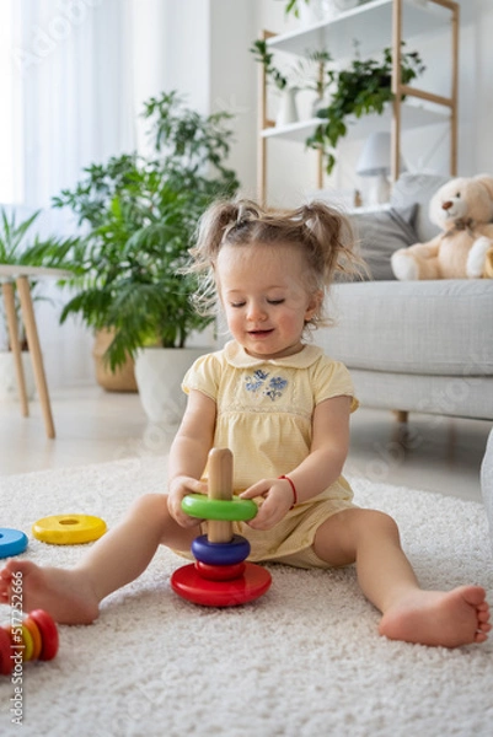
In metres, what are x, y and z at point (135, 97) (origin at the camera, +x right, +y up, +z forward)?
(-0.59, 1.44, 4.00)

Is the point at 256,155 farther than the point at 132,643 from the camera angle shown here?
Yes

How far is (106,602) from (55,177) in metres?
3.09

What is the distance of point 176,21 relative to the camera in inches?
156

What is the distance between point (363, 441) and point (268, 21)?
282cm

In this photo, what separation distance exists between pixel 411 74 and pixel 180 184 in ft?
3.70

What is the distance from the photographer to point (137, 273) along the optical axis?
8.44 ft

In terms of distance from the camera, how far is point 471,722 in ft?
1.95

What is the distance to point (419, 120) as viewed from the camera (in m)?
3.22

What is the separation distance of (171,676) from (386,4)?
2984 millimetres

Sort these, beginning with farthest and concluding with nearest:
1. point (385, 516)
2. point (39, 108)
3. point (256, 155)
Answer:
point (256, 155)
point (39, 108)
point (385, 516)

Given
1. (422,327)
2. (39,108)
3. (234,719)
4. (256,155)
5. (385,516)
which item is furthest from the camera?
(256,155)

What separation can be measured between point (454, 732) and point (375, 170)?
2877 mm

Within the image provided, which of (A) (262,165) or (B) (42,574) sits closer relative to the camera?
(B) (42,574)

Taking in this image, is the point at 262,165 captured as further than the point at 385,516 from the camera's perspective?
Yes

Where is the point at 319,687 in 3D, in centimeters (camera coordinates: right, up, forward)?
(6, -28, 65)

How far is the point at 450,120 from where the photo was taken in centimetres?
319

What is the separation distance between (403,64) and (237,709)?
3.08 metres

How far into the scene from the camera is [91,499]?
4.56ft

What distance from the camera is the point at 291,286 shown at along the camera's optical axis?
0.98 m

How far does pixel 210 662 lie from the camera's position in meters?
0.70

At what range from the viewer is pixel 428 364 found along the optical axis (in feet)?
5.23

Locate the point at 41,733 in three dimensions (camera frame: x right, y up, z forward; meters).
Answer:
(-0.15, -0.28, 0.57)
